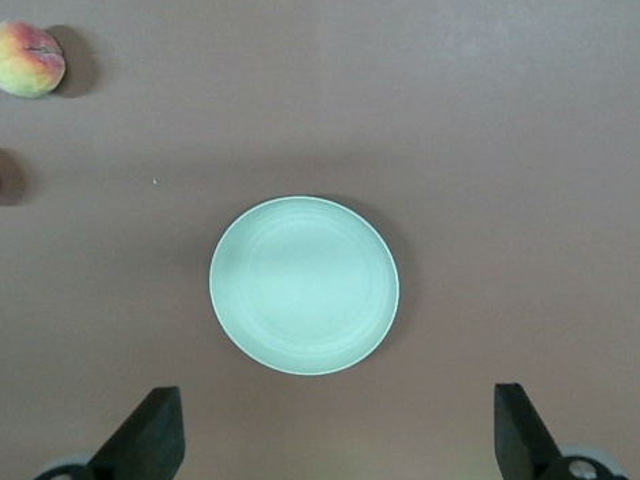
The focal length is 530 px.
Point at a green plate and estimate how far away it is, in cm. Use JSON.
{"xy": [302, 271], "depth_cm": 63.3}
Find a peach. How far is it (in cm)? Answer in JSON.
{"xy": [22, 59], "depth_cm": 53.5}
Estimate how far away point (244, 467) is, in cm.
70.9
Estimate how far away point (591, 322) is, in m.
0.636
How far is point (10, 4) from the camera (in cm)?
58.9
